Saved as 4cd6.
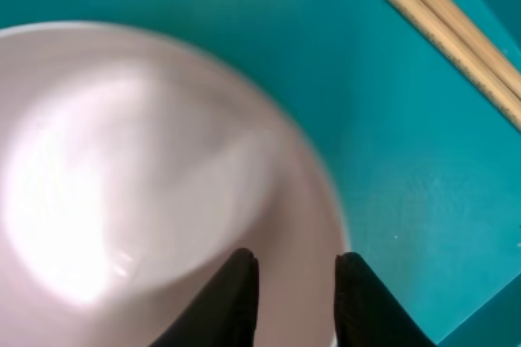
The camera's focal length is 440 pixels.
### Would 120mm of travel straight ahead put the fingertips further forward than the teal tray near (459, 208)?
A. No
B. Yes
B

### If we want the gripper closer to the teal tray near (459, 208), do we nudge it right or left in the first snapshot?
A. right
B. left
A

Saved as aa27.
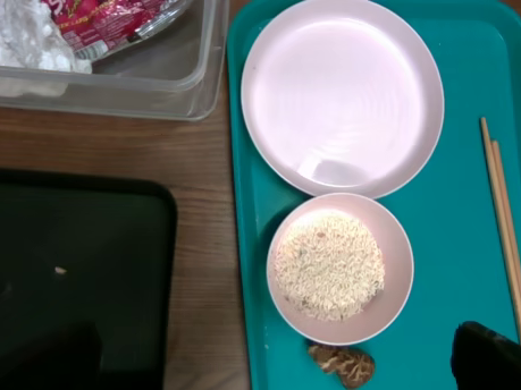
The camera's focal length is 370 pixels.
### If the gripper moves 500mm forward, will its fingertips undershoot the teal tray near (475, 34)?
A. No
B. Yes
A

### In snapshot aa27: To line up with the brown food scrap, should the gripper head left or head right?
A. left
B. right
B

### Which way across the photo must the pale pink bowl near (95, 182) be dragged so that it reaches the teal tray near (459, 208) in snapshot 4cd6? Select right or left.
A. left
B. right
B

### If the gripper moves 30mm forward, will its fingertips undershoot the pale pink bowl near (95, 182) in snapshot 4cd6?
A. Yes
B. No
A

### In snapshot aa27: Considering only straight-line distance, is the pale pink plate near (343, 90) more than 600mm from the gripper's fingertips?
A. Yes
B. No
B

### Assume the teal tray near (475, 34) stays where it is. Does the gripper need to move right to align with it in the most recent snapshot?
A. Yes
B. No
A

